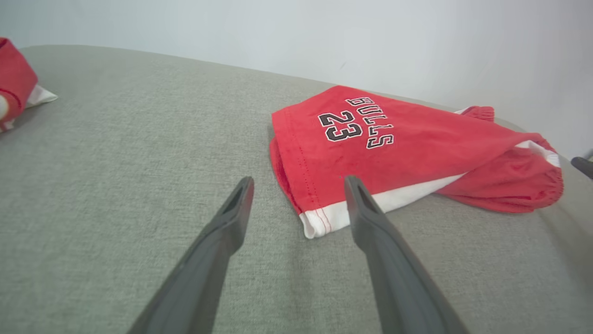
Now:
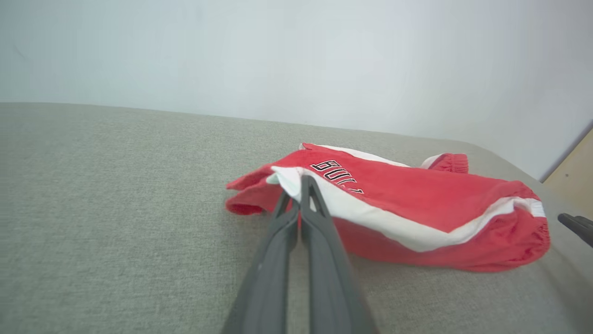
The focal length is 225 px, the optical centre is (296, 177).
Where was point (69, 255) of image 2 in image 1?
[141, 150]
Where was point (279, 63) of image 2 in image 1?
[313, 21]
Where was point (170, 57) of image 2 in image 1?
[209, 10]
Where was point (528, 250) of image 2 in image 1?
[542, 192]
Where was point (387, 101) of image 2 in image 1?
[419, 68]
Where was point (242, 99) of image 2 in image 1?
[274, 57]
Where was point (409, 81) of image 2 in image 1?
[444, 48]
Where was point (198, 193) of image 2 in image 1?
[242, 120]
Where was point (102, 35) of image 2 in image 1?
out of view
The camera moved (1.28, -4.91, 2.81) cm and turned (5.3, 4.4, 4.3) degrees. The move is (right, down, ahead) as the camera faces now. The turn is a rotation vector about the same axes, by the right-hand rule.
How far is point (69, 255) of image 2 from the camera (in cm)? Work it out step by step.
In image 1: (141, 150)
Lens distortion: too large to triangulate
Depth ≈ 14.5 cm
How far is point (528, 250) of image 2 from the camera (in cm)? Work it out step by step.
In image 1: (542, 192)
Lens distortion: too large to triangulate
Depth ≈ 20.7 cm
